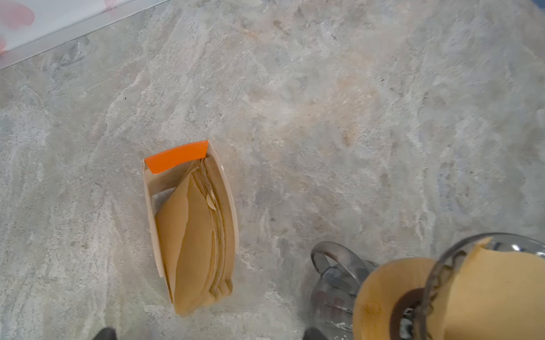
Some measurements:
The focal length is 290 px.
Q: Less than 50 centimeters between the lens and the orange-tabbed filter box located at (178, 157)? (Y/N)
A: Y
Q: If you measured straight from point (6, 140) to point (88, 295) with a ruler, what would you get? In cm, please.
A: roughly 20.2 centimeters
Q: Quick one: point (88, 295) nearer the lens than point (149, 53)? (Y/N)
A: Y
